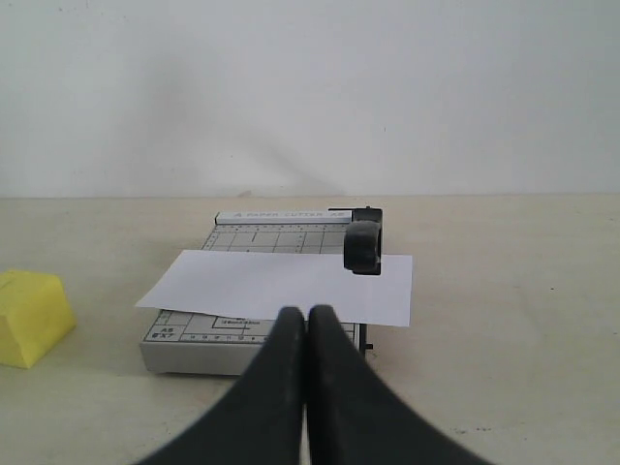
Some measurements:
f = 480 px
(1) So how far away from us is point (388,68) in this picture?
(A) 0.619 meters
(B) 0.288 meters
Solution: A
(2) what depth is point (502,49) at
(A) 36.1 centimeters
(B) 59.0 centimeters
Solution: B
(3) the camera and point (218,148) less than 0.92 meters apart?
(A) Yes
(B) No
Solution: A
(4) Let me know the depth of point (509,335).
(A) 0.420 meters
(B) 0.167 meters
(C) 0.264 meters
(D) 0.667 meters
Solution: A
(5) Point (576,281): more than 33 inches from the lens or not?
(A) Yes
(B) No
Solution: B
